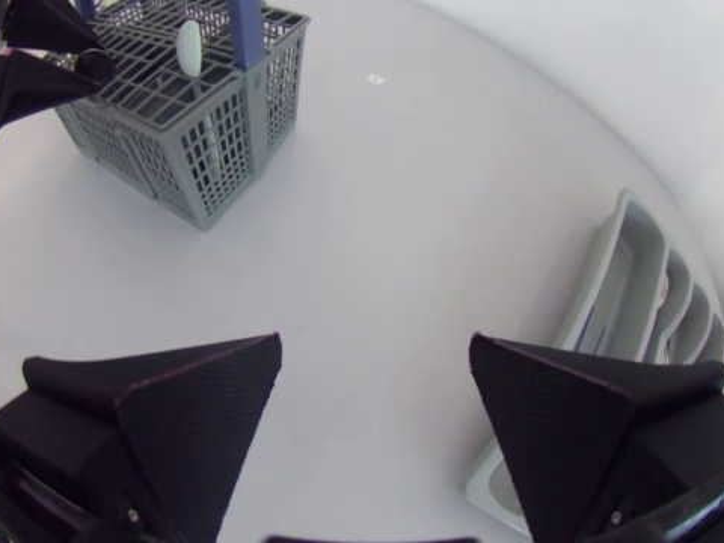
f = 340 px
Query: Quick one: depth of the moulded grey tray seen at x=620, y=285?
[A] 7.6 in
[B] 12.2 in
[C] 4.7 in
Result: B
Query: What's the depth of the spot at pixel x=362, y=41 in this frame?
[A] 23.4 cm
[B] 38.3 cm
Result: B
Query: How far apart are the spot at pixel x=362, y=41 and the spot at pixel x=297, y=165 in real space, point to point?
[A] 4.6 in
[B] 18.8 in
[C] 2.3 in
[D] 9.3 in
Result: D
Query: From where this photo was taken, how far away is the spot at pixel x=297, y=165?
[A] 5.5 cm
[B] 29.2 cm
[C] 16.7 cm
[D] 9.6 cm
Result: B
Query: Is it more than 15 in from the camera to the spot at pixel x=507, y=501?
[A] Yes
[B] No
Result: B
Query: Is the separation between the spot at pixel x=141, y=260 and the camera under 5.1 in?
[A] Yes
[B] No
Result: B
